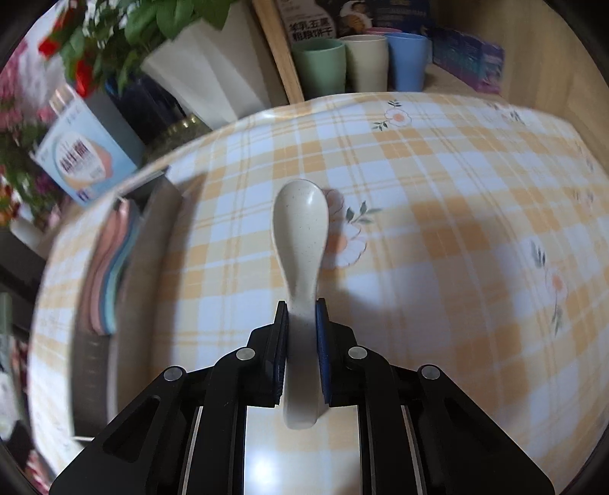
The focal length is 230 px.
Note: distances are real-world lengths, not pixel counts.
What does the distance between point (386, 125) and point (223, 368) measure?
253mm

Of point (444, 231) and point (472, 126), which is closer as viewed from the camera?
point (444, 231)

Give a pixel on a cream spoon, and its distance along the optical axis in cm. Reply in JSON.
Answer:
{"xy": [301, 229], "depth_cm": 14.6}

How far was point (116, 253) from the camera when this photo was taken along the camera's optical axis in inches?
7.21

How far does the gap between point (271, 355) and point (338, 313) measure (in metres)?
0.061

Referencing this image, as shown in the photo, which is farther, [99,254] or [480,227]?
[99,254]

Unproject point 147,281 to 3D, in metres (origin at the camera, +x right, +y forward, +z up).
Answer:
(-0.125, 0.161, -0.024)

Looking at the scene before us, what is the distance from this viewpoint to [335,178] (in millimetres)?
188

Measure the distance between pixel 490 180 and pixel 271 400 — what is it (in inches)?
8.79

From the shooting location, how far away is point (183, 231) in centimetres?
20.3

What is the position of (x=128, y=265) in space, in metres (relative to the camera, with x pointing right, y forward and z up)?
(-0.131, 0.144, -0.010)

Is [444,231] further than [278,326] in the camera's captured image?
Yes

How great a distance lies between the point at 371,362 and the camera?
7.2cm

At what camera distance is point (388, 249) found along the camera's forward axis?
14.4 centimetres

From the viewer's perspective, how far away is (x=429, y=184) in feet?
0.531

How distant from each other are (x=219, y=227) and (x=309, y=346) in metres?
0.131

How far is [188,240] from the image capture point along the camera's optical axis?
0.196 metres

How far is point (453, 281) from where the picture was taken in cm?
12.2
